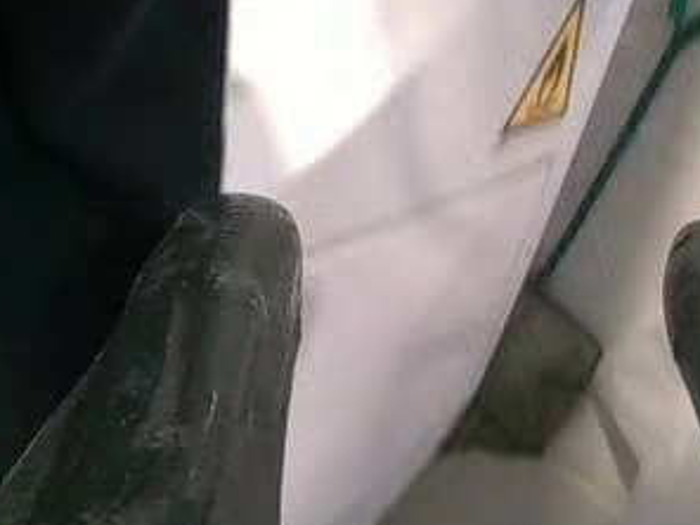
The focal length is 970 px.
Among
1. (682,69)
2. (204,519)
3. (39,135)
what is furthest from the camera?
(682,69)

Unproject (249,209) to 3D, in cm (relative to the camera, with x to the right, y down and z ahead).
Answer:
(-0.9, -0.5, 9.1)

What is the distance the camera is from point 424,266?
248mm

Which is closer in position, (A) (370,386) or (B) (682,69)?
(A) (370,386)

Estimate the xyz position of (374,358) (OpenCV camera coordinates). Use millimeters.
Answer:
(7, 24, 252)

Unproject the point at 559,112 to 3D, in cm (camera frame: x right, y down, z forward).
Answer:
(6.2, -4.4, 28.0)

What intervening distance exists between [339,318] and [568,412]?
0.269 meters

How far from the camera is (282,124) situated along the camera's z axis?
0.595 ft

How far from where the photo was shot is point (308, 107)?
18.4 centimetres

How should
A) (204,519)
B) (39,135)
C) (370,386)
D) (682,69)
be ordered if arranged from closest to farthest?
(204,519)
(39,135)
(370,386)
(682,69)

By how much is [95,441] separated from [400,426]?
24.3 centimetres

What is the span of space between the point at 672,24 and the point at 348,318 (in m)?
0.227

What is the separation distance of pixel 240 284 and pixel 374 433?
0.703 ft

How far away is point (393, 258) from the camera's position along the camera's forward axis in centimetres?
23.1

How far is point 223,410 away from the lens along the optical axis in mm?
66

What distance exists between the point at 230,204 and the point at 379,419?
19.7 cm

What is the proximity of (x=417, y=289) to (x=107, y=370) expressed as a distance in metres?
0.186

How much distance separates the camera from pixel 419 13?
19.8cm

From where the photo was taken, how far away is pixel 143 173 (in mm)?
101

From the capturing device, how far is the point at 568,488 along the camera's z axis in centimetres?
46.7

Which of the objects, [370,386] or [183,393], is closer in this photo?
[183,393]

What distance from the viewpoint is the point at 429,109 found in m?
0.209
